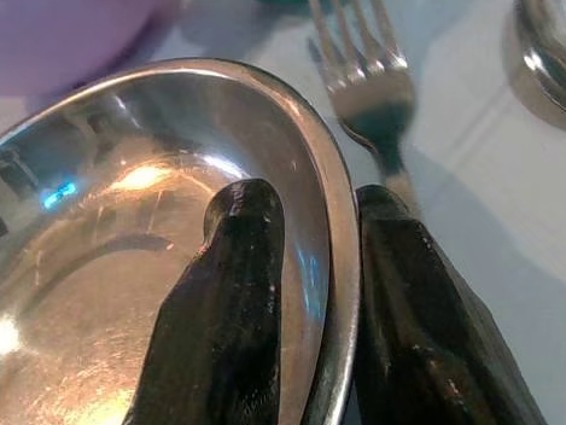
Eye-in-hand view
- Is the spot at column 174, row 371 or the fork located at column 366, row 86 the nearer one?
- The spot at column 174, row 371.
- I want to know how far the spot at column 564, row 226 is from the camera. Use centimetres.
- ~10.3 cm.
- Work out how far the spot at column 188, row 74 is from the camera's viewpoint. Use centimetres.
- ~13.8 cm.
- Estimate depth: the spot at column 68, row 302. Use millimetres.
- ~154 mm.
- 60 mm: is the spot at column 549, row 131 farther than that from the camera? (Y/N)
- Y.
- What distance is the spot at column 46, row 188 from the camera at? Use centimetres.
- ~17.2 cm.
